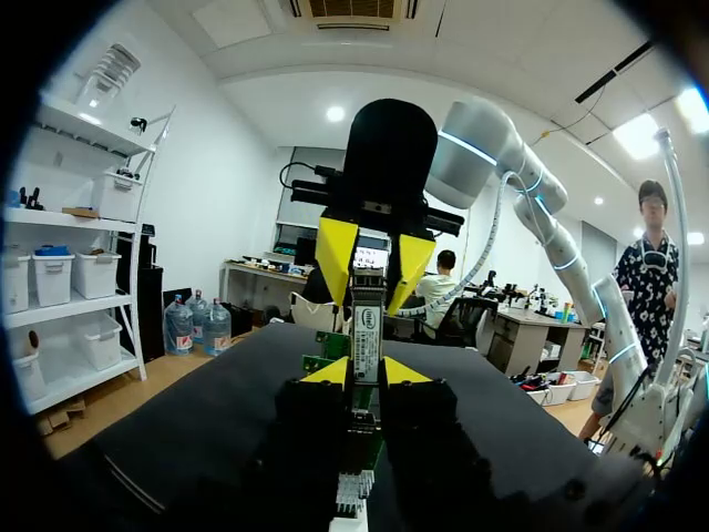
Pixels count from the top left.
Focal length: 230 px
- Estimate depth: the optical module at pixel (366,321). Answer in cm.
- 11.0 centimeters
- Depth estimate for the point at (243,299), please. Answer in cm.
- 299.1 centimeters
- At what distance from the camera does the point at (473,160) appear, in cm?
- 28.6 centimeters
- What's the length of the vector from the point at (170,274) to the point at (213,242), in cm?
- 71.1 centimeters
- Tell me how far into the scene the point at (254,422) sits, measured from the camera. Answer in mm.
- 242 millimeters
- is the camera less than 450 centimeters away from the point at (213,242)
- Yes
